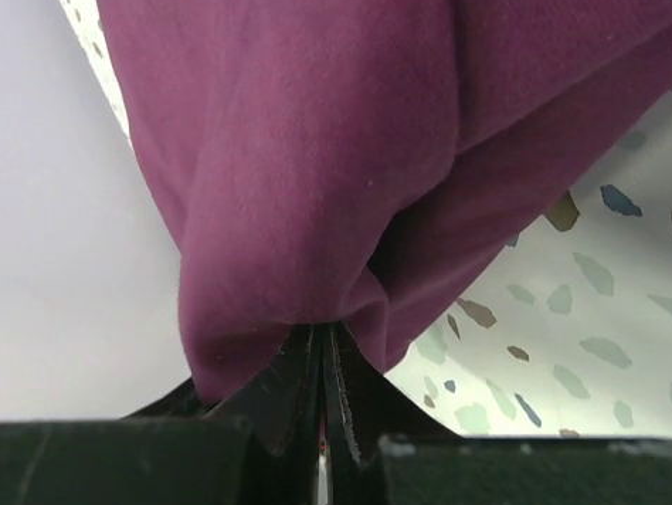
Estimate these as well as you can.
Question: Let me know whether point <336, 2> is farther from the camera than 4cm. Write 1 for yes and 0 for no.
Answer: 1

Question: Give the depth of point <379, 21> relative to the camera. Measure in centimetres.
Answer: 8.1cm

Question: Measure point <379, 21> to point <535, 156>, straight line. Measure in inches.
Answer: 1.8in

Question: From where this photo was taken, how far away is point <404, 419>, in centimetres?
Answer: 8.1cm

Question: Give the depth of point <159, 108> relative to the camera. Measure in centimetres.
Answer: 21.0cm

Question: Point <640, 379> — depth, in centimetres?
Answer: 17.1cm

